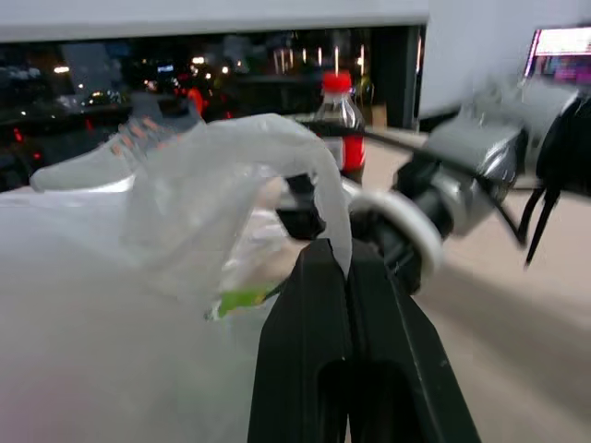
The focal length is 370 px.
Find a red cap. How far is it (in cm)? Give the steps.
Location: (335, 82)
Opposite edges: (322, 82), (351, 82)
Span in the image = 351 - 322 = 29 px
Real span ~ 3.1 cm
Depth = focal length * real span / span in the image = 370 * 3.1 / 29 = 39.6 cm
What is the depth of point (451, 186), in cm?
21.2
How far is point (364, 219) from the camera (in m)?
0.198
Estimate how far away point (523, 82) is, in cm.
22.6
